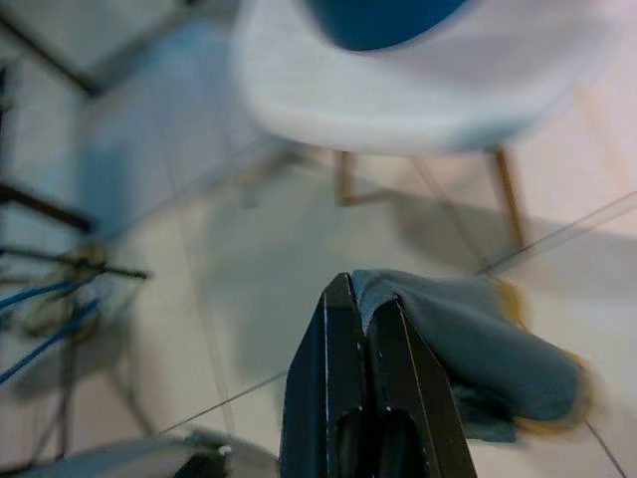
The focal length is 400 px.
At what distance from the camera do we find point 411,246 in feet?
2.606

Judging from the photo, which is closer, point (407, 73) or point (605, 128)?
point (407, 73)

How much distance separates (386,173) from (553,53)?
0.509 metres

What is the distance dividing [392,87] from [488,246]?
0.418m

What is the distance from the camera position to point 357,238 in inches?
33.02

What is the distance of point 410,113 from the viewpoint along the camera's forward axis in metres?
0.415

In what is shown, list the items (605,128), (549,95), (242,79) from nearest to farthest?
(549,95) → (242,79) → (605,128)

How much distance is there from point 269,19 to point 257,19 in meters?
0.020

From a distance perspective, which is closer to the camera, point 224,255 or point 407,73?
point 407,73

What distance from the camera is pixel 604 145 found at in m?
0.711

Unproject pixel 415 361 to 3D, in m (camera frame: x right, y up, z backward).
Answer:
(0.017, -0.025, -0.075)

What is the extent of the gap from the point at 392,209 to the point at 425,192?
0.074 metres

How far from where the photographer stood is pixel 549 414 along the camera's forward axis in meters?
0.100

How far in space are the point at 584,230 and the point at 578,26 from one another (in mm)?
420

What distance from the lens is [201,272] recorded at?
96.3 centimetres

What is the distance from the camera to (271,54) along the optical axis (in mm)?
533

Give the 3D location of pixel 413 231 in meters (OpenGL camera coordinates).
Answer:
(0.182, -0.001, -0.802)

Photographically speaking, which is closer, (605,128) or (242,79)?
(242,79)

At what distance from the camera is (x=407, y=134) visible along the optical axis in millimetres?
410

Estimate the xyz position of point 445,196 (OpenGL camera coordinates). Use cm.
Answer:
(24.5, 6.9, -80.1)

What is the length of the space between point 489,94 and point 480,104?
0.041ft

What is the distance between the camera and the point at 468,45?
41.1 cm

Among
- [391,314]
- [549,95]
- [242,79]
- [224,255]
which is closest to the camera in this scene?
[391,314]
